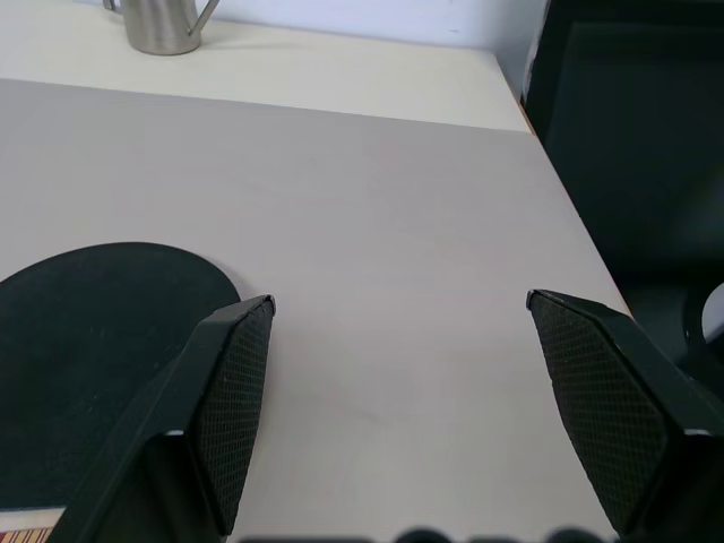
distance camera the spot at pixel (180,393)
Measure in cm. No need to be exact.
Close to 6 centimeters.
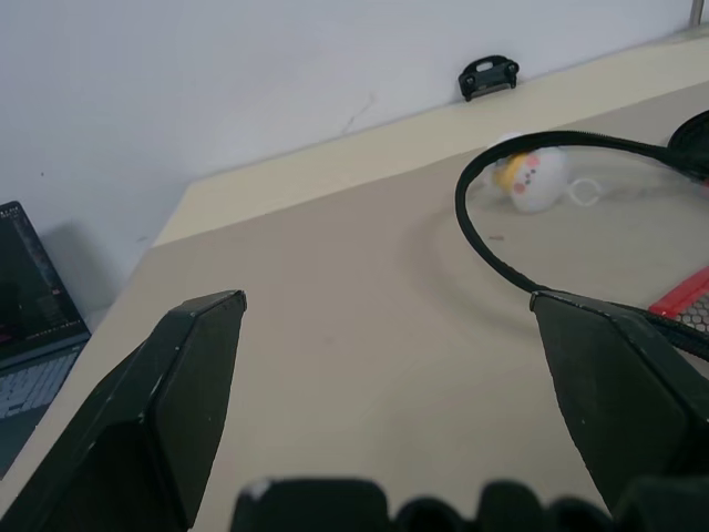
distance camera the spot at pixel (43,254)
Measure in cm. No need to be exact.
Close to 66 centimeters.
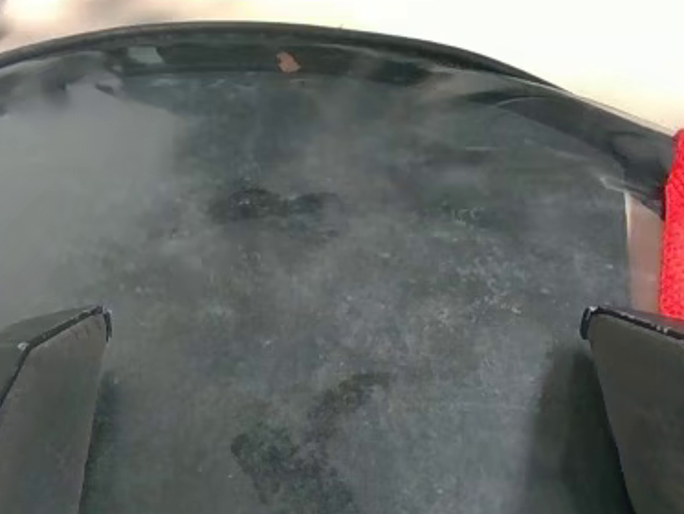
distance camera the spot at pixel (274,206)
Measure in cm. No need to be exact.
Close to 14 centimeters.
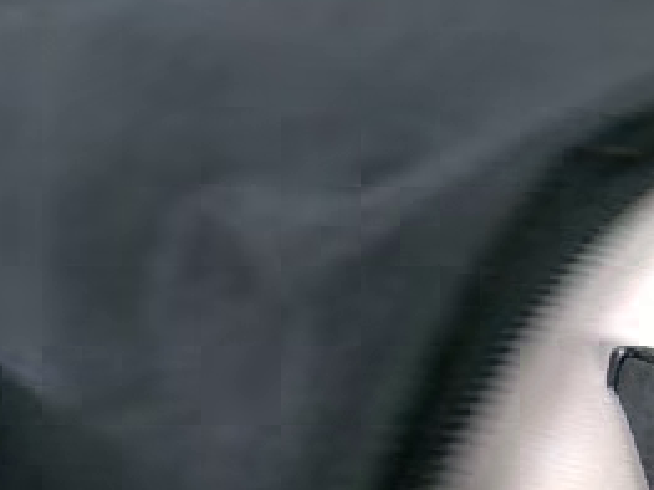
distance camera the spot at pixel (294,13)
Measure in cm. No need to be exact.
Close to 12 centimeters.
